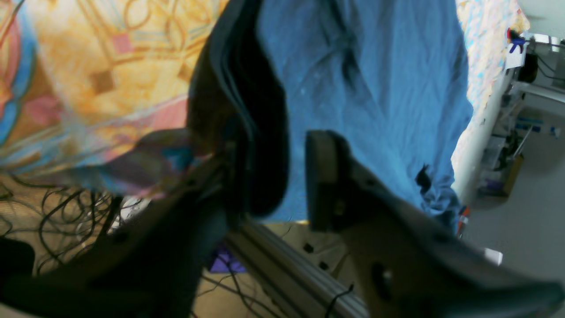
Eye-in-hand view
Prompt: Give me the range from the camera to the spot at (491, 146).
(A) 0.4 metres
(B) 0.3 metres
(C) 1.2 metres
(D) 0.7 metres
Response: (C)

Prompt: does the camera sit more than 0.041 metres from the spot at (71, 25)
(A) Yes
(B) No
Response: (A)

Prompt: For this image, determine the depth of the spot at (527, 128).
(A) 1.4 metres
(B) 2.8 metres
(C) 5.8 metres
(D) 0.7 metres
Response: (A)

Prompt: The spot at (509, 161) is less than 0.5 metres from camera, true?
(A) No
(B) Yes
Response: (A)

Prompt: Work out how far the spot at (509, 161) is from the spot at (527, 128).
(A) 0.4 metres
(B) 1.1 metres
(C) 0.7 metres
(D) 0.3 metres
Response: (D)

